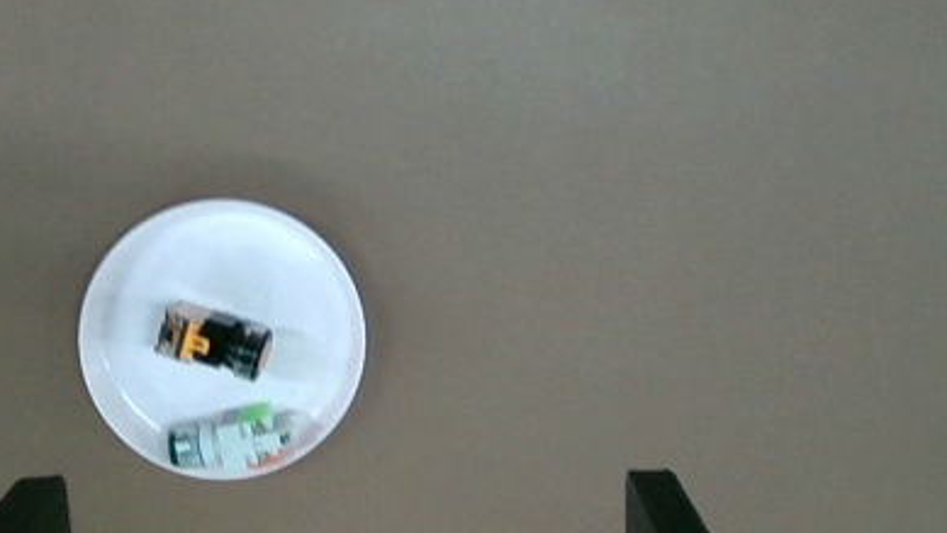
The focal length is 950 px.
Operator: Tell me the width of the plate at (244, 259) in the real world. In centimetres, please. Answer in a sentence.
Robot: The real width of the plate at (244, 259) is roughly 18.2 cm.
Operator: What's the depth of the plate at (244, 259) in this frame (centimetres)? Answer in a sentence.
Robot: The z-distance from the camera to the plate at (244, 259) is 61.2 cm.
